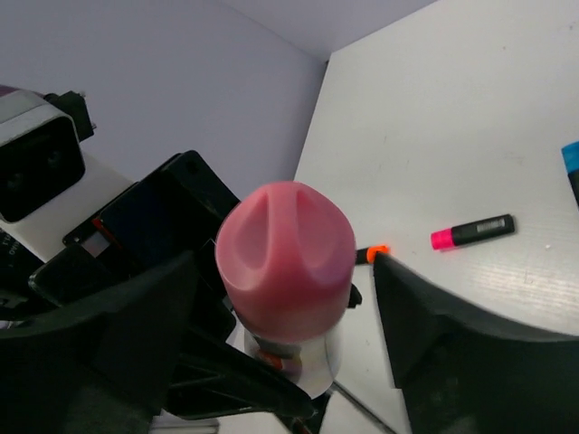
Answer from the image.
Of the point at (14, 278) and the point at (304, 79), which has the smaller depth?
Answer: The point at (14, 278).
Find the depth of the point at (554, 226). Answer in centimetres. Roughly is fine.
Answer: Roughly 38 cm.
If you measured straight from the point at (304, 79) to the point at (164, 102) with a ruler, what would you get? Answer in centimetres. Roughly is fine.
Answer: Roughly 38 cm.
What's the z-distance of the point at (265, 125) from the camera? Answer in centimetres. Roughly is fine.
Answer: Roughly 92 cm.
Range to the point at (546, 252)? Answer in centimetres. Roughly is fine.
Answer: Roughly 38 cm.
